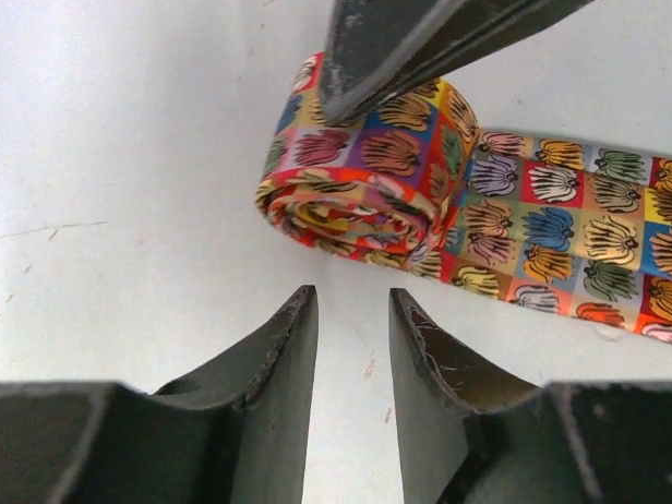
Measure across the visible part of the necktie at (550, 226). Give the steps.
Actual span ≈ 7.0 cm
Edge pixels: (529, 308), (573, 141)
Span in the image = √((573 - 529)² + (308 - 141)²) = 173 px
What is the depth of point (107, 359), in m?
0.202
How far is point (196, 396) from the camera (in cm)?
6.9
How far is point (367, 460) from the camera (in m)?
0.176
